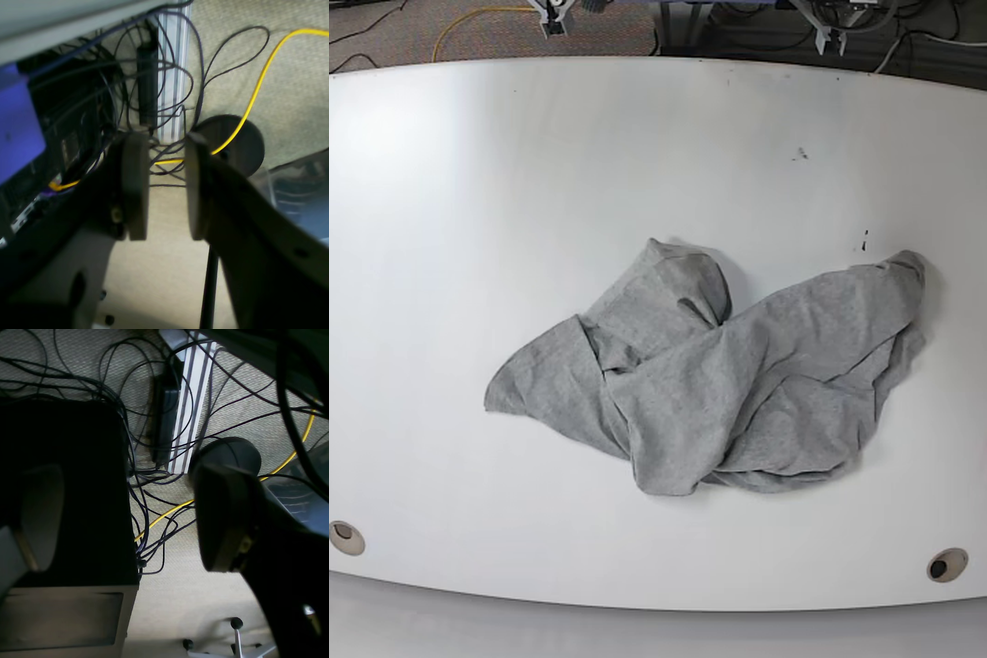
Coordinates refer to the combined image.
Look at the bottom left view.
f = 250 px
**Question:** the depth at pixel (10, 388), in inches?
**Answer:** Around 21.5 in.

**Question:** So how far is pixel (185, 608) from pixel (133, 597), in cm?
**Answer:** Around 120.1 cm.

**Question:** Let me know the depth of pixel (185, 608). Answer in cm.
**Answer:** Around 133.9 cm.

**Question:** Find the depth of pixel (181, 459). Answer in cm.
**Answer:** Around 70.6 cm.

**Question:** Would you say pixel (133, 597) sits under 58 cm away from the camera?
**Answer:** Yes.

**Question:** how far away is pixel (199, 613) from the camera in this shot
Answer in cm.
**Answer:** Around 138.9 cm.

